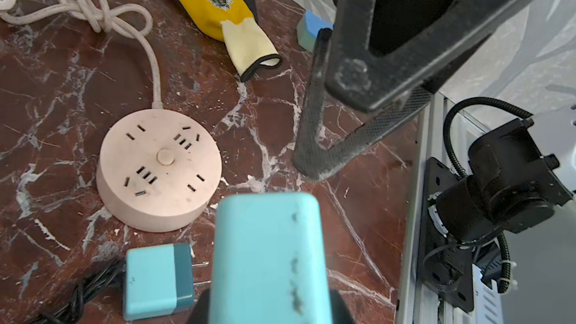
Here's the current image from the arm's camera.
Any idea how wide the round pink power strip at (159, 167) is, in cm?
About 9.6cm across.
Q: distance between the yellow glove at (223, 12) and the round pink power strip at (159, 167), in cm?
Best guess: 24.8cm.
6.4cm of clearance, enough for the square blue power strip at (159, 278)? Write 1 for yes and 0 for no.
1
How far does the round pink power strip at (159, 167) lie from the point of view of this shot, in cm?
I'd estimate 28.2cm.
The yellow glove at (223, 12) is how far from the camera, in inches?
Around 18.1in.
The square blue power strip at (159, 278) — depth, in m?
Close to 0.234m.
